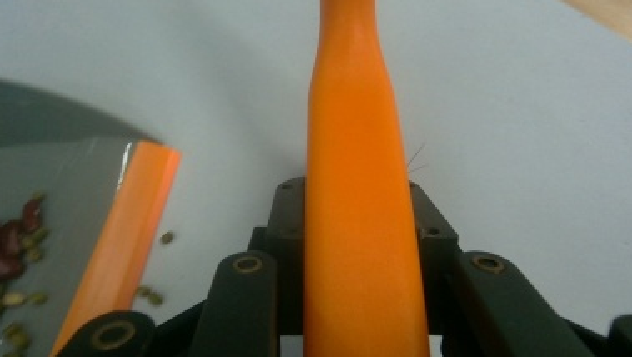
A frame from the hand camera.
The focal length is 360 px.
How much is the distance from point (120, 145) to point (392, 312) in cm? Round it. 14
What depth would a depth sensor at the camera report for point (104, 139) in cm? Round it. 15
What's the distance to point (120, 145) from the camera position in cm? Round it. 15
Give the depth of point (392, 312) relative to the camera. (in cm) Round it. 7
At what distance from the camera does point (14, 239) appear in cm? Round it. 13
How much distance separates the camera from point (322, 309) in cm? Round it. 7
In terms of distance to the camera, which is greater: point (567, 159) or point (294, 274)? point (567, 159)
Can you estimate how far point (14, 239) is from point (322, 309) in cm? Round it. 13
